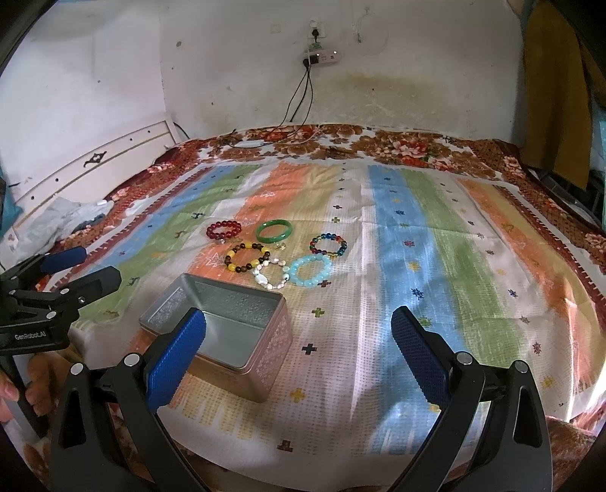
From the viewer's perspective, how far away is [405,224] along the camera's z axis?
448mm

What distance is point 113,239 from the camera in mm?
484

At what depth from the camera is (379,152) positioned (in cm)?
87.2

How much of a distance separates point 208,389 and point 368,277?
0.865ft

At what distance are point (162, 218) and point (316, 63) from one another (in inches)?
36.91

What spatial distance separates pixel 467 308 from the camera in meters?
0.265

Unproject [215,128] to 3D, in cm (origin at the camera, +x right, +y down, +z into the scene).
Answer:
(-51.2, -70.8, 118.0)

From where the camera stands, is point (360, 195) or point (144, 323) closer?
point (144, 323)

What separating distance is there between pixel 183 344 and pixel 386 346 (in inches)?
9.03

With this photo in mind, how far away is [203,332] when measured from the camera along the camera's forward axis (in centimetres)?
10.3

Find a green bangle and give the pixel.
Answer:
(274, 231)

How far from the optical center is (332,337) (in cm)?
25.2

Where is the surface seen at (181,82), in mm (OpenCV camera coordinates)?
(-733, -1009, 1009)

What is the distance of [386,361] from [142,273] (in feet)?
1.382

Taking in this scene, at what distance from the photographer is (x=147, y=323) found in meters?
0.204

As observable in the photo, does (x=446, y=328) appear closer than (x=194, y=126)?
Yes

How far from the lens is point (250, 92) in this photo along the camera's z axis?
3.353ft

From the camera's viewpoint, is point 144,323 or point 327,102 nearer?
point 144,323
